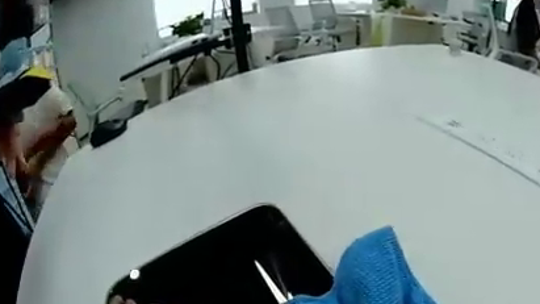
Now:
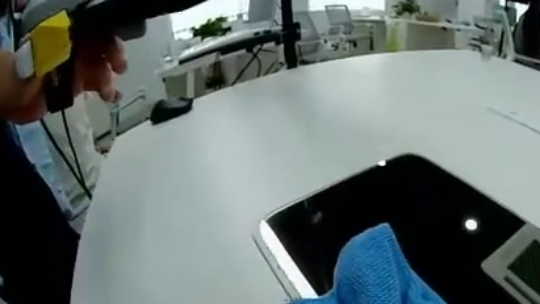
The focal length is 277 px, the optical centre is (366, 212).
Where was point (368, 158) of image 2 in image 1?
[225, 211]
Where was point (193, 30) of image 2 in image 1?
[173, 28]
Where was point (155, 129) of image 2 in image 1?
[95, 152]
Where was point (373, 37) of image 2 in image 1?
[360, 31]
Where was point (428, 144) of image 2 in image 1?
[306, 185]
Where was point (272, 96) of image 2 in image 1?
[190, 117]
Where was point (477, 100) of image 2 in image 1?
[413, 109]
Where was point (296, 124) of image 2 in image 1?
[187, 158]
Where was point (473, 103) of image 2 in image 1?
[406, 114]
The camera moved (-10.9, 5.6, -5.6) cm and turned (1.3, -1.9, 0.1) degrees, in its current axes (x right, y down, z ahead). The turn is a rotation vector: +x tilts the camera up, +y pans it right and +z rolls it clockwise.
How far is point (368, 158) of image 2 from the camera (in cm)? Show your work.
Same point in image 1: (225, 211)
Lens distortion: too large to triangulate
Estimated depth ≈ 26.4 cm
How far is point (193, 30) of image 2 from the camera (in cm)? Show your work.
Same point in image 1: (173, 28)
Lens distortion: too large to triangulate
Estimated depth ≈ 189.1 cm
